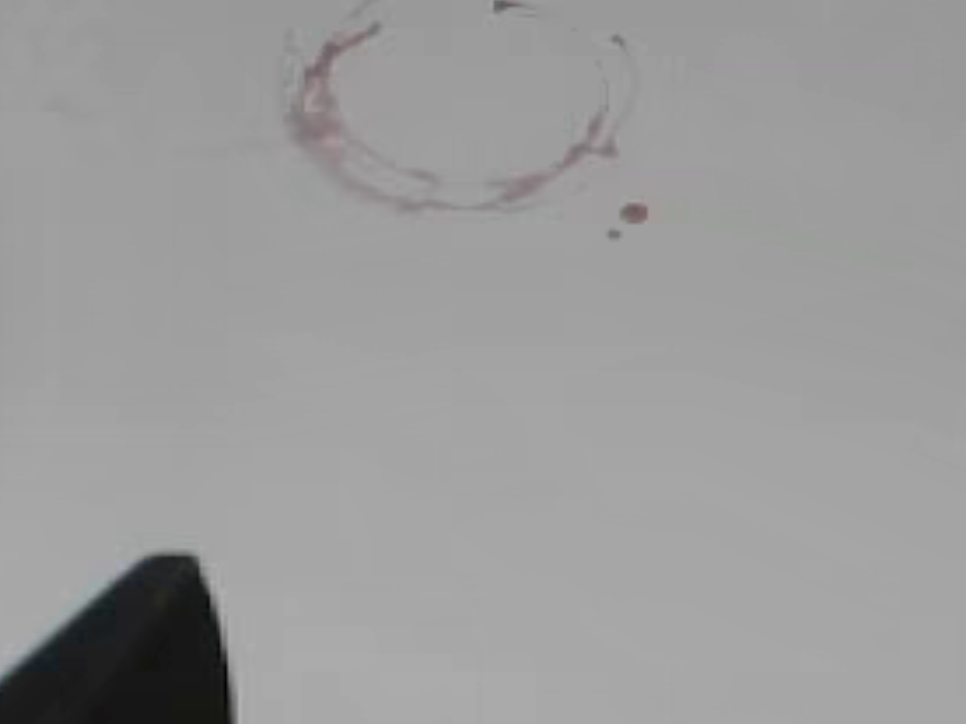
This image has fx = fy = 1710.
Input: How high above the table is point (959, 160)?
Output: 0.000 m.
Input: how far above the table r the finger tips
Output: 0.210 m.
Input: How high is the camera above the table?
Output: 0.320 m.
